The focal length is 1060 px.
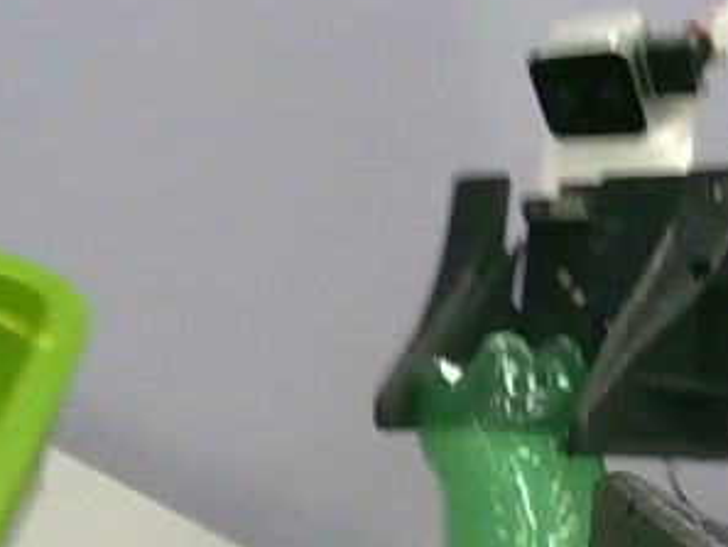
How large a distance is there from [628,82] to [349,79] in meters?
0.519

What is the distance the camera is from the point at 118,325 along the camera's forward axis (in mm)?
1010

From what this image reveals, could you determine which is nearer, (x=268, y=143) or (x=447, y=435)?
(x=447, y=435)

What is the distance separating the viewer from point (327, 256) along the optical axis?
3.072 ft

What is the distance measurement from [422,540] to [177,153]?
1.375 feet

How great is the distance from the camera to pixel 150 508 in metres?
0.956

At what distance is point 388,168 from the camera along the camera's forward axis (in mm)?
904

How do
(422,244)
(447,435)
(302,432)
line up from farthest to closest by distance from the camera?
(302,432), (422,244), (447,435)

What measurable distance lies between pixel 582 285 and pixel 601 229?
0.073 ft

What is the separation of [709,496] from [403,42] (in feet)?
1.460

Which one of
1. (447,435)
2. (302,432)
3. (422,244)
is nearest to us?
(447,435)

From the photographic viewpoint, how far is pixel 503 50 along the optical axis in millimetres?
859

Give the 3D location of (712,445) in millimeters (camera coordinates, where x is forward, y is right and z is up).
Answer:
(358, 116, -58)

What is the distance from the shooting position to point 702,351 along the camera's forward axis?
1.177ft

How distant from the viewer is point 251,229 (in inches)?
37.41

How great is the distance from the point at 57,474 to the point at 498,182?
0.666 meters

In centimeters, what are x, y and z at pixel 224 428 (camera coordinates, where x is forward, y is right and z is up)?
(100.6, -13.5, -14.9)

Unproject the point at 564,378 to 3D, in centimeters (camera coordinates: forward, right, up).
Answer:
(33.2, 6.2, -3.3)

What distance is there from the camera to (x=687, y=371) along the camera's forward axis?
355mm

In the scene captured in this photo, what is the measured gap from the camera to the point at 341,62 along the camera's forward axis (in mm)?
894

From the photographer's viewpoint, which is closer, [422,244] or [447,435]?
[447,435]

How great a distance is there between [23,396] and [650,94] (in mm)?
257
